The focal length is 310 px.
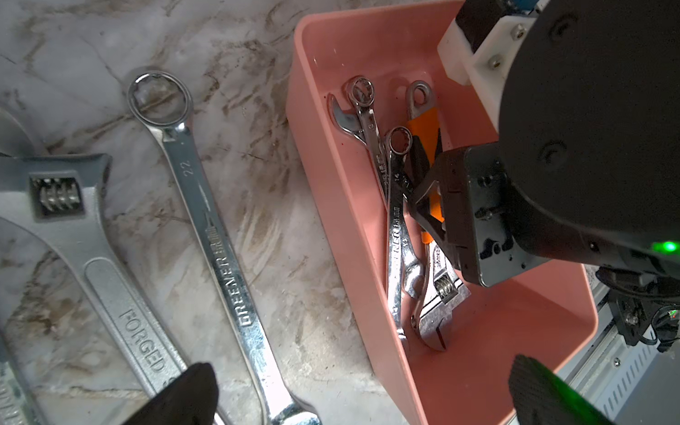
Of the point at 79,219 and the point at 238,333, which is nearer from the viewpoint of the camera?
the point at 79,219

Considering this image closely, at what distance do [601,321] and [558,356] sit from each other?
216 mm

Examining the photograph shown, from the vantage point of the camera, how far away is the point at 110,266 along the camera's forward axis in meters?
0.18

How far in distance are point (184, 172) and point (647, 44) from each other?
20.9cm

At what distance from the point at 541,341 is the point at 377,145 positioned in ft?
0.60

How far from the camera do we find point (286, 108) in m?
0.21

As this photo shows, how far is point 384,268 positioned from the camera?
240 mm

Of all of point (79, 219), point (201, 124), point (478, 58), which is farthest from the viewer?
point (201, 124)

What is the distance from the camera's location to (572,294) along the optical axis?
0.712 feet

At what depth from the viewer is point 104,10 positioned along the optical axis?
7.35 inches

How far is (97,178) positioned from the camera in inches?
6.88

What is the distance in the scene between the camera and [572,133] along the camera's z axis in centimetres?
5.6

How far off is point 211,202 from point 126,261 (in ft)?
0.18

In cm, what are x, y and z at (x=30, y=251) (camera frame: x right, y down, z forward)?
(-16.1, 1.8, 17.5)

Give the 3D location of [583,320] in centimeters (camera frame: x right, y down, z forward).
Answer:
(17.9, 7.4, 21.4)

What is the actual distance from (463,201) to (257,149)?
141 mm

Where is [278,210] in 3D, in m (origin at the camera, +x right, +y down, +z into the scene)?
(-0.042, -0.001, 0.219)

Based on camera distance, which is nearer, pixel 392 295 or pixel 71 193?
pixel 71 193

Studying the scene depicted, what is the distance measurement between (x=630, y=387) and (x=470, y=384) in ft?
1.05

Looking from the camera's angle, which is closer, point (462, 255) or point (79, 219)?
point (462, 255)

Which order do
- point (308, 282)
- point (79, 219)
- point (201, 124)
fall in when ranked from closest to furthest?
point (79, 219) → point (201, 124) → point (308, 282)

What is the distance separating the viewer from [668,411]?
1.269ft

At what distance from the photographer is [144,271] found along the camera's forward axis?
0.631 feet
